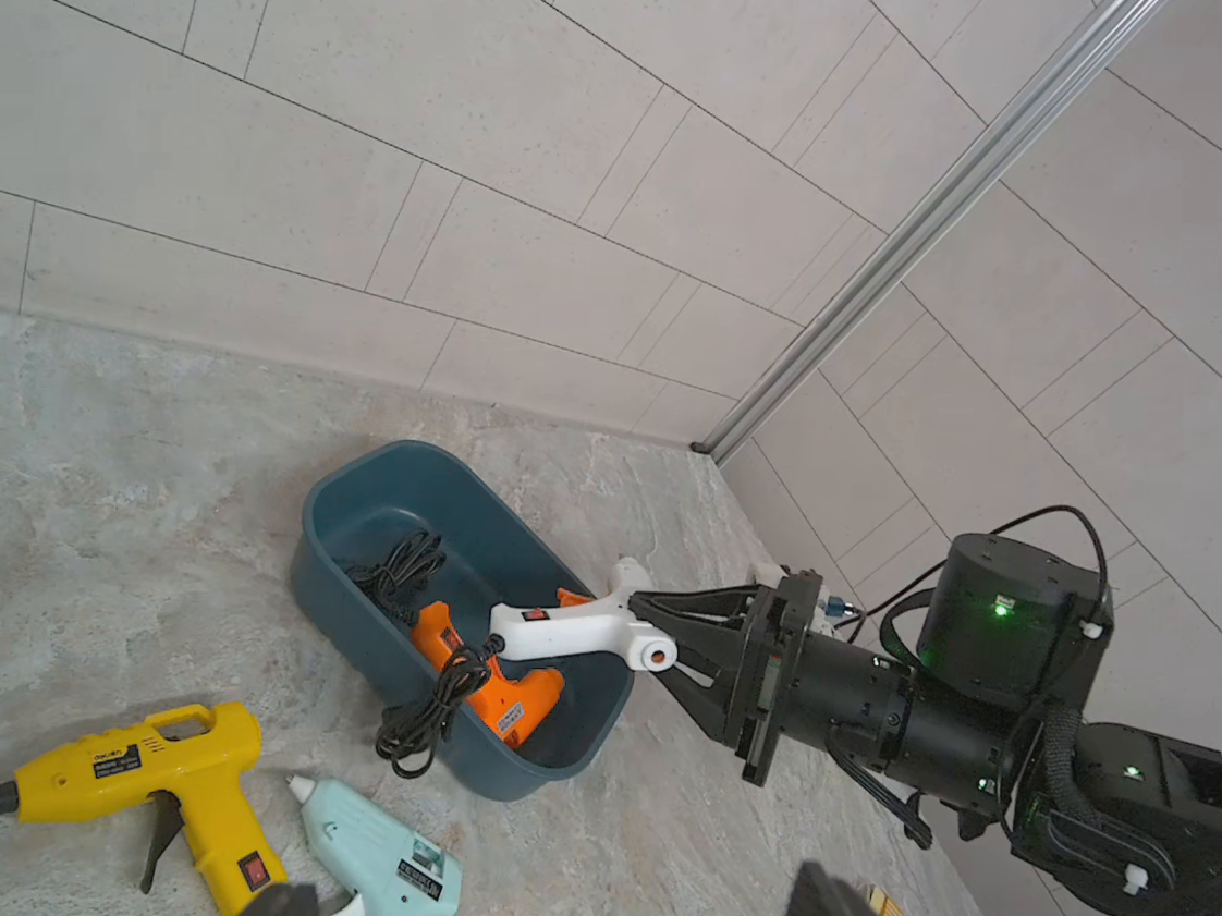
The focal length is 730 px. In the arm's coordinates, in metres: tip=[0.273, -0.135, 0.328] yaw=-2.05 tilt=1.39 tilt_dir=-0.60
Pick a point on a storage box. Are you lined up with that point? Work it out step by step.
Storage box: pixel (337, 596)
Where the gripper would land, going straight down: below the picture
Gap right in the picture ≈ 0.008 m
Gap up in the picture ≈ 0.270 m
Picture right, in the arm's axes = (cos(yaw), sin(yaw)) = (cos(-2.05), sin(-2.05)) = (-0.461, -0.887)
Picture up, in the arm's axes = (-sin(yaw), cos(yaw)) = (0.887, -0.461)
Move = gap right × picture right + gap up × picture up = 0.008 × (-0.461, -0.887) + 0.270 × (0.887, -0.461) = (0.236, -0.132) m
Goal = tip + move = (0.273, -0.135) + (0.236, -0.132) = (0.509, -0.267) m
Distance to move = √(0.236² + (-0.132)²) = 0.270 m
Lined up (within 0.02 m)? 0.270 ≥ 0.02, so no
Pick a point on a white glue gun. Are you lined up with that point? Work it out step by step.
White glue gun: pixel (563, 629)
Where the gripper would land, going straight down: below the picture
Gap right in the picture ≈ 0.129 m
Gap up in the picture ≈ 0.250 m
Picture right, in the arm's axes = (cos(yaw), sin(yaw)) = (cos(-2.05), sin(-2.05)) = (-0.461, -0.887)
Picture up, in the arm's axes = (-sin(yaw), cos(yaw)) = (0.887, -0.461)
Move = gap right × picture right + gap up × picture up = 0.129 × (-0.461, -0.887) + 0.250 × (0.887, -0.461) = (0.162, -0.230) m
Goal = tip + move = (0.273, -0.135) + (0.162, -0.230) = (0.435, -0.365) m
Distance to move = √(0.162² + (-0.230)²) = 0.281 m
Lined up (within 0.02 m)? 0.281 ≥ 0.02, so no
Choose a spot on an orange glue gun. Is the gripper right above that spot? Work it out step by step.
Orange glue gun: pixel (508, 699)
Where the gripper would land, going straight down: below the picture
Gap right in the picture ≈ 0.140 m
Gap up in the picture ≈ 0.258 m
Picture right, in the arm's axes = (cos(yaw), sin(yaw)) = (cos(-2.05), sin(-2.05)) = (-0.461, -0.887)
Picture up, in the arm's axes = (-sin(yaw), cos(yaw)) = (0.887, -0.461)
Move = gap right × picture right + gap up × picture up = 0.140 × (-0.461, -0.887) + 0.258 × (0.887, -0.461) = (0.164, -0.243) m
Goal = tip + move = (0.273, -0.135) + (0.164, -0.243) = (0.437, -0.378) m
Distance to move = √(0.164² + (-0.243)²) = 0.293 m
Lined up (within 0.02 m)? 0.293 ≥ 0.02, so no
